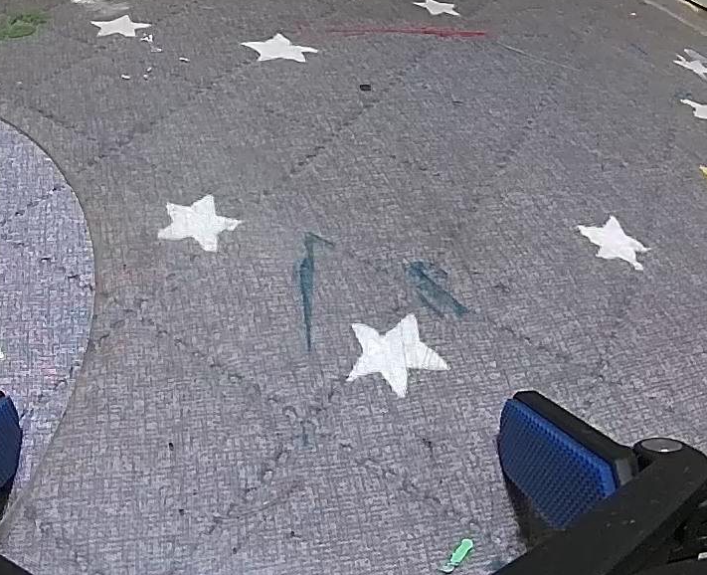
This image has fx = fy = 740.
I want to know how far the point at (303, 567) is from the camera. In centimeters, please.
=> 13.5 cm
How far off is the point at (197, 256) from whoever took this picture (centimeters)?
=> 19.8 cm
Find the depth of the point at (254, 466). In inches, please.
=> 6.0 in
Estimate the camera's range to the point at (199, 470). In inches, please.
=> 5.9 in
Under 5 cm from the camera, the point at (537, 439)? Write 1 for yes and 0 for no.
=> 0
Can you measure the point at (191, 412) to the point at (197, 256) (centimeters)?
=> 5.3 cm
